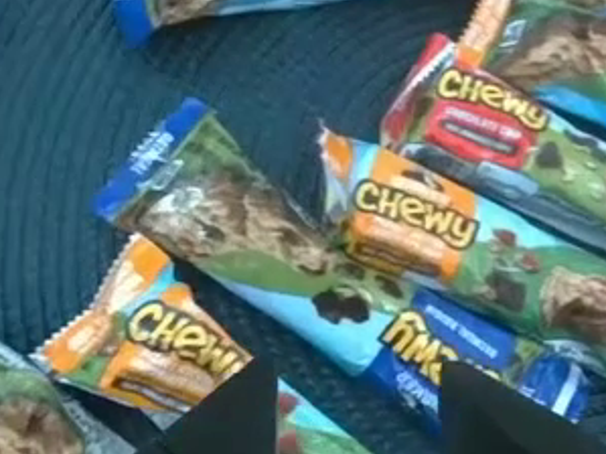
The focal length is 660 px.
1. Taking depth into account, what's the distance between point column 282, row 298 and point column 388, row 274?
3.0 centimetres
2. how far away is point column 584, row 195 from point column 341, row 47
8.9 centimetres
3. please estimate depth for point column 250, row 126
20.4 centimetres
